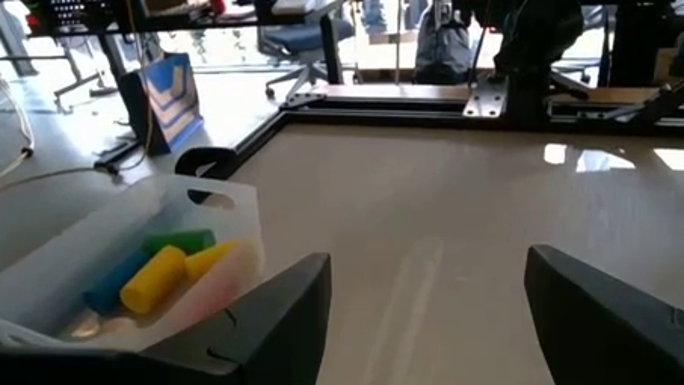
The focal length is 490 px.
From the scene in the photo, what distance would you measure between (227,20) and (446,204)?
1.786 metres

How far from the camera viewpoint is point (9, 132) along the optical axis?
11.681 ft

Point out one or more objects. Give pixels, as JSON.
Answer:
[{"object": "clear bin", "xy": [129, 280]}]

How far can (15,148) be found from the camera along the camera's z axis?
10.706 feet

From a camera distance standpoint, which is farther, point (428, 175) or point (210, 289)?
point (428, 175)

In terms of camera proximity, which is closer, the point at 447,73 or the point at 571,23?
the point at 571,23

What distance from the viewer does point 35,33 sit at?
247.8 centimetres

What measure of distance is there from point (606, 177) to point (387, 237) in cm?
25.4

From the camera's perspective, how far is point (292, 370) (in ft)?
0.248

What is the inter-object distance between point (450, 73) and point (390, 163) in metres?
2.618

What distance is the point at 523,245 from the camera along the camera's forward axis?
0.448 metres

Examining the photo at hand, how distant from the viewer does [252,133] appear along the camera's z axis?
0.715m

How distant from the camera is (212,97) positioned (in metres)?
3.559

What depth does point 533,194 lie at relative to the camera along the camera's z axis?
0.515m

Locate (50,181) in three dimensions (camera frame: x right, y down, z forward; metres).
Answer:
(-1.607, -0.060, 2.774)

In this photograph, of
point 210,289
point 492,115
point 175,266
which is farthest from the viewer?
point 492,115

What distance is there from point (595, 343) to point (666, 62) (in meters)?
0.963

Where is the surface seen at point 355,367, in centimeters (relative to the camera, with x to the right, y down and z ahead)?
(1.0, 12.9, 36.1)
